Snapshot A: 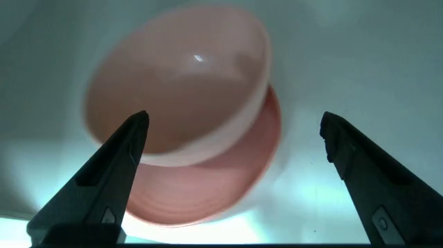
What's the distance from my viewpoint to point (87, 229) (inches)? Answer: About 2.3 inches.
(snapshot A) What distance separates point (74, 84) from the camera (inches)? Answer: About 11.7 inches.
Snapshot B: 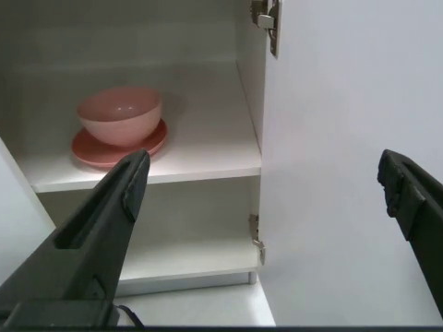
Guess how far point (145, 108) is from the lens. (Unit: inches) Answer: About 22.1 inches.
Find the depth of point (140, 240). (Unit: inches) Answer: About 28.4 inches.
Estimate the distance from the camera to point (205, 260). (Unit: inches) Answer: About 26.6 inches.
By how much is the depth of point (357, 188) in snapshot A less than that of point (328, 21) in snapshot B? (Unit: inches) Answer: 5.1 inches.
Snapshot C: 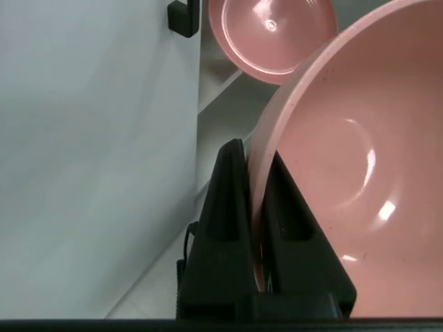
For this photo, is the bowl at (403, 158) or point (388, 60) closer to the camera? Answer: Point (388, 60).
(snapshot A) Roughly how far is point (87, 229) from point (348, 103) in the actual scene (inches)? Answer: About 7.0 inches.
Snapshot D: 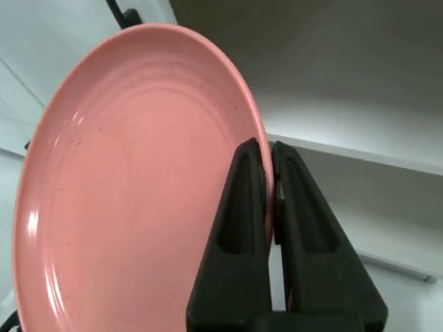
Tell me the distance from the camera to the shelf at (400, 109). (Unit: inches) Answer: About 15.7 inches.
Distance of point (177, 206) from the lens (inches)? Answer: About 6.0 inches.
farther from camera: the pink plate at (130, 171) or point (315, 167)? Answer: Point (315, 167).
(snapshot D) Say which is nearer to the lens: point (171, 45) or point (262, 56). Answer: Point (171, 45).
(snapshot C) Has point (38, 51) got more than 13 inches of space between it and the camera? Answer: No.
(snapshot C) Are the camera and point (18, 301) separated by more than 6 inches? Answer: Yes.
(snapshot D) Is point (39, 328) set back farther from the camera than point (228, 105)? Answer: Yes.
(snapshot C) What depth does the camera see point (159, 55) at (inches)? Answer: About 9.7 inches.
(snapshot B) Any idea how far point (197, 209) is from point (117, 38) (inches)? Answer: About 18.8 inches.
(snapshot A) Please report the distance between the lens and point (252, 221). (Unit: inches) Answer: About 6.1 inches.
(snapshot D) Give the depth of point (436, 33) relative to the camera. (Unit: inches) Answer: About 17.5 inches.
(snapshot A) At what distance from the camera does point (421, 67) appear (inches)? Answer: About 6.5 inches.
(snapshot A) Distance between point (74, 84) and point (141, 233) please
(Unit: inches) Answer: About 8.9 inches.
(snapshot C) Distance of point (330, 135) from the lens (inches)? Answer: About 6.4 inches.
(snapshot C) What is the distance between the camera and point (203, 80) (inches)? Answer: About 17.0 inches.
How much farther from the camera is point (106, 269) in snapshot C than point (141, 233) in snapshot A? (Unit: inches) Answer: 7.3 inches.
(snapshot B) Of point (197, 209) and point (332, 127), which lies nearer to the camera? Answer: Point (332, 127).
